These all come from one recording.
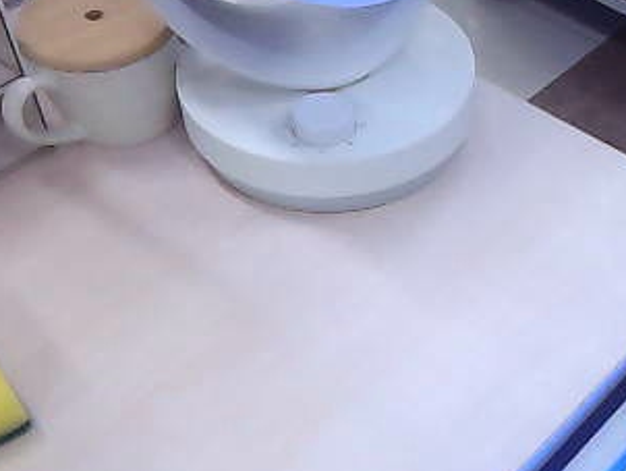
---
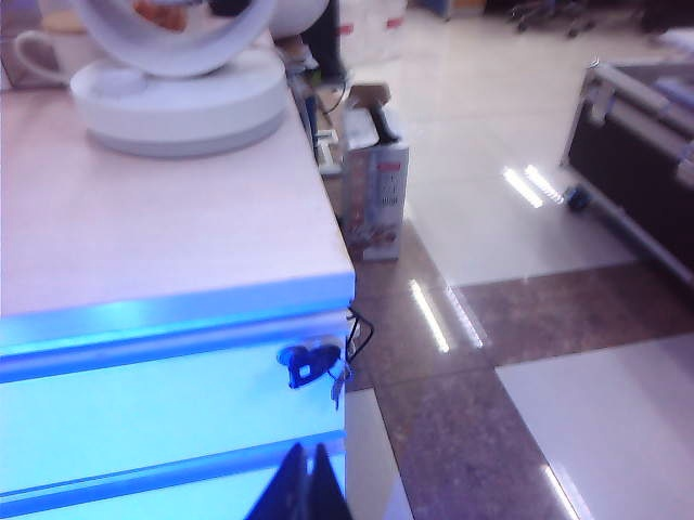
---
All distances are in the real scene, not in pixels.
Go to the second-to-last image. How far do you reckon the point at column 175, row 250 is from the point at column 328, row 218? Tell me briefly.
Close to 10.0 cm.
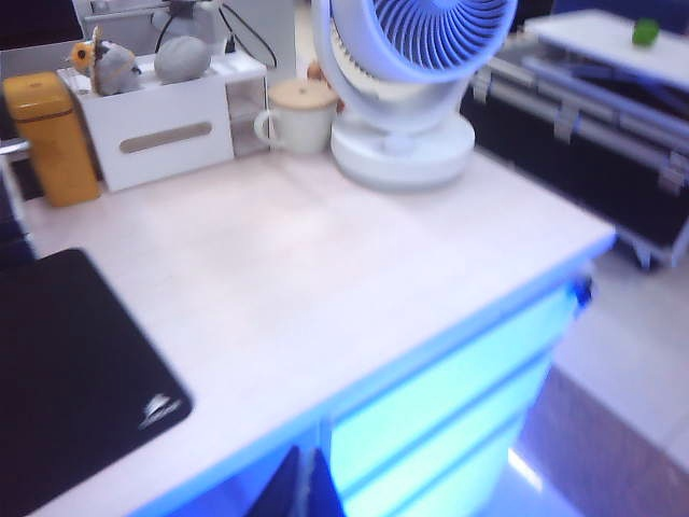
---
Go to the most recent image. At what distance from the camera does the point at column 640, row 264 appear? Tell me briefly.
180.6 cm from the camera.
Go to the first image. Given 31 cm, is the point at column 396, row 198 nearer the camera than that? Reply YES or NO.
NO
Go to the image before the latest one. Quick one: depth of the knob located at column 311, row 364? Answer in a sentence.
It's roughly 36.8 cm from the lens.
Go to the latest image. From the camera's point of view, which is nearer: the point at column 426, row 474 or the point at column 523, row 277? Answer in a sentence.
The point at column 523, row 277 is nearer the lens.
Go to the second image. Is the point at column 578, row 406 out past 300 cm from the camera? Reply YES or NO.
NO
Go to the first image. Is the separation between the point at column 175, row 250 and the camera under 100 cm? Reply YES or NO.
YES
